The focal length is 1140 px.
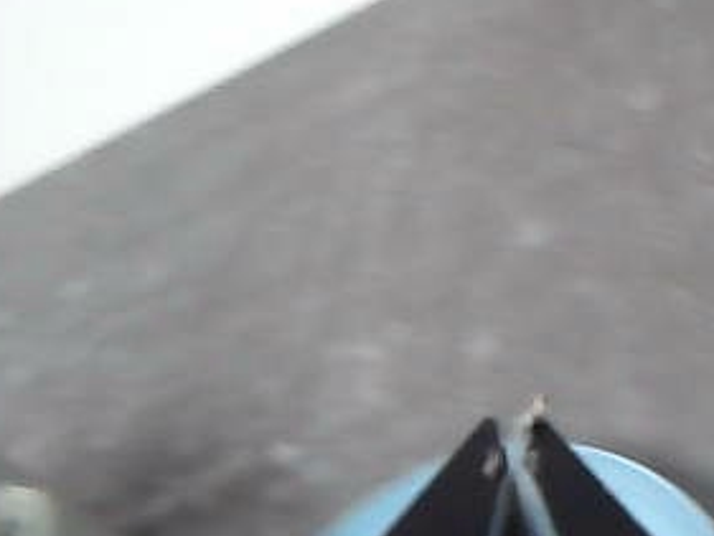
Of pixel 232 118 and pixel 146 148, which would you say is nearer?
pixel 232 118

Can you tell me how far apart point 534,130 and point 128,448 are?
25.3 centimetres

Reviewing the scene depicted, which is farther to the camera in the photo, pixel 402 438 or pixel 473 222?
pixel 473 222

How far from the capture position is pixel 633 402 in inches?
15.73

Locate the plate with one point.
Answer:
(659, 524)

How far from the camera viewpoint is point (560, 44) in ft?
1.995

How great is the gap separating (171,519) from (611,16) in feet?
1.090

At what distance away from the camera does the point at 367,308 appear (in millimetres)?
543

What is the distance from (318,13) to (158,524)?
433 millimetres

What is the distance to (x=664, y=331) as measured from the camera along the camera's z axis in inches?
16.30

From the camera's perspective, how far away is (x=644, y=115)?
515 millimetres

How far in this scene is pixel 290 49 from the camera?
2.746 ft

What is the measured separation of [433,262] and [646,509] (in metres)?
0.214

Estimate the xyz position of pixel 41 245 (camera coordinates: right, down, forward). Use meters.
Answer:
(-0.219, -0.017, 0.848)

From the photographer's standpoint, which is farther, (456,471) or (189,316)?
(189,316)

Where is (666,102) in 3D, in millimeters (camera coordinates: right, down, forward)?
(142, -76, 511)

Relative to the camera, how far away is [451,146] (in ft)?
1.973

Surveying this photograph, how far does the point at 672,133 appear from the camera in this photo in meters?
0.493
